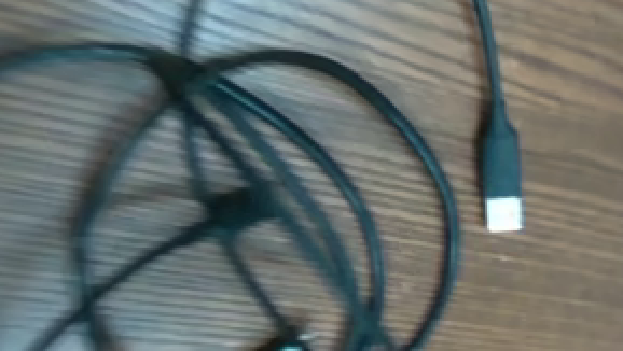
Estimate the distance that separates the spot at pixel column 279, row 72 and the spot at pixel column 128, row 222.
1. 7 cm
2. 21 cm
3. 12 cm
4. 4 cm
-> 1
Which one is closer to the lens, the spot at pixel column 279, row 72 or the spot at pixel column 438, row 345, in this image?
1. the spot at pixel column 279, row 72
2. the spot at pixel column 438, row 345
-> 1
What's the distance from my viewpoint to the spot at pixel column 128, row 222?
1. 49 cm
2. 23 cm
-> 2
